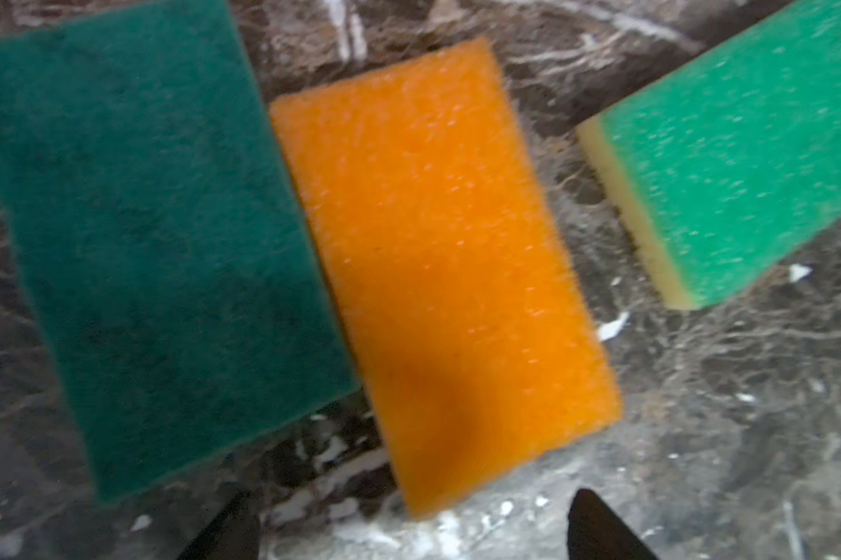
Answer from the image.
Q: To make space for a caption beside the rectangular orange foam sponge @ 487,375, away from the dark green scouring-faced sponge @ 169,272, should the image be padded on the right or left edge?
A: Right
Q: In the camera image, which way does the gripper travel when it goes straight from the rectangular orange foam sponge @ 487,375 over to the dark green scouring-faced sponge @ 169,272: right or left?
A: Left
